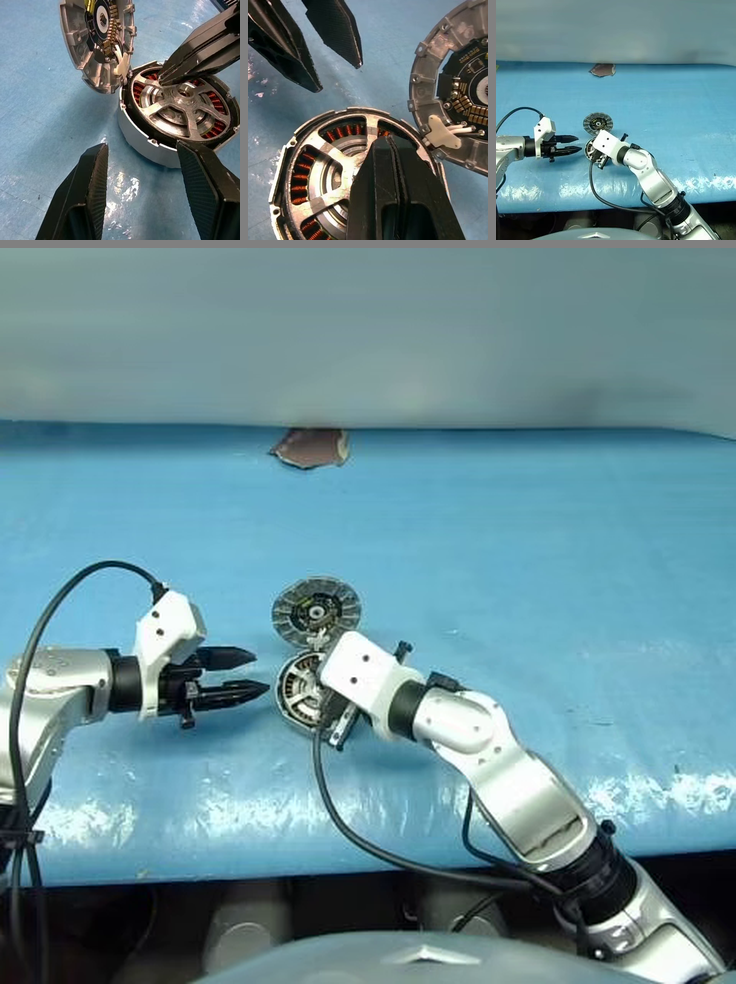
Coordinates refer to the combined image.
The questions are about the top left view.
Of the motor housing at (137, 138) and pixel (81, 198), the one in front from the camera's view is pixel (81, 198).
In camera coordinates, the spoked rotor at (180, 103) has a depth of 145 millimeters.
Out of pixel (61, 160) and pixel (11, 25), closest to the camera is pixel (61, 160).
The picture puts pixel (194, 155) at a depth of 83 millimeters.
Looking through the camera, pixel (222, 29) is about 121 millimeters away.
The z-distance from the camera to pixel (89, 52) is 109 millimeters.
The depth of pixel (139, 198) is 135 millimeters.
